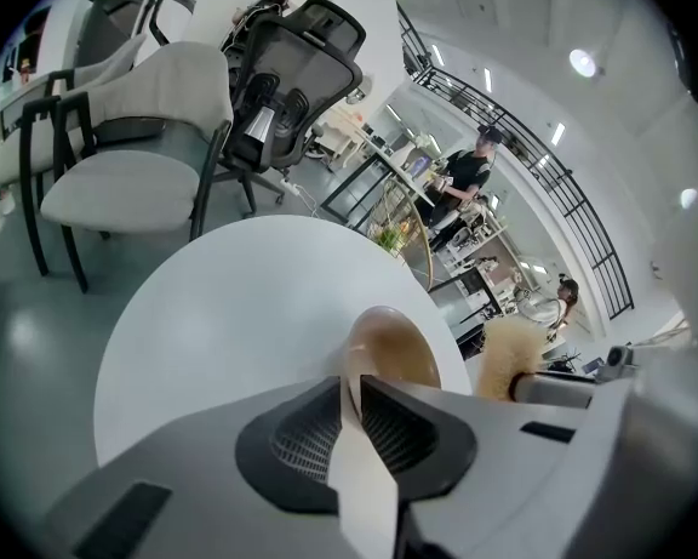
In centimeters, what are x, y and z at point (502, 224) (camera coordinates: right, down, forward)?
(363.1, -131.3, 353.8)

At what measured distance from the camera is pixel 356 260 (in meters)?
0.270

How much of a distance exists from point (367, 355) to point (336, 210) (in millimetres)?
1902

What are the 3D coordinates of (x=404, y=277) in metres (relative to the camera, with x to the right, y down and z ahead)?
(0.106, -0.005, 0.345)

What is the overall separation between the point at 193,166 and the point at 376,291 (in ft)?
4.996

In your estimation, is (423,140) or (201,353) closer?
(201,353)

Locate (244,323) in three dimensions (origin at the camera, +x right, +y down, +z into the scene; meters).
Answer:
(-0.080, 0.033, 0.127)

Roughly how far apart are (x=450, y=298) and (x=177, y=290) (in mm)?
3560

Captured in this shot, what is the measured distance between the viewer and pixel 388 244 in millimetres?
846

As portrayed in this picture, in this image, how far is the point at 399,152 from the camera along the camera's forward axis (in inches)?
44.45

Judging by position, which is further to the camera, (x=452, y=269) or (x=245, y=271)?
(x=452, y=269)

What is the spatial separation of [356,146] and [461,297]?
3.706 metres

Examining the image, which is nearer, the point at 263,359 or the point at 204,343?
the point at 204,343

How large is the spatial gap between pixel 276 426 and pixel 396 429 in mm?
57

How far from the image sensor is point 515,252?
11.385 feet

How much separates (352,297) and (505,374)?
173 mm

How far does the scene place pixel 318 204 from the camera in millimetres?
1706

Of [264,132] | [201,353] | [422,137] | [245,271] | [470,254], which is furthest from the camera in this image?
[470,254]

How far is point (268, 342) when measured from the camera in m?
0.132

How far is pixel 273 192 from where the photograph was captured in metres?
1.347

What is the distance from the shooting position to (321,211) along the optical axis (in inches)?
66.49

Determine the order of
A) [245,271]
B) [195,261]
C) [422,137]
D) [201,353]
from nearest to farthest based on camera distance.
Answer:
1. [201,353]
2. [195,261]
3. [245,271]
4. [422,137]

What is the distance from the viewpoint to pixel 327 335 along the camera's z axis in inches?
6.83
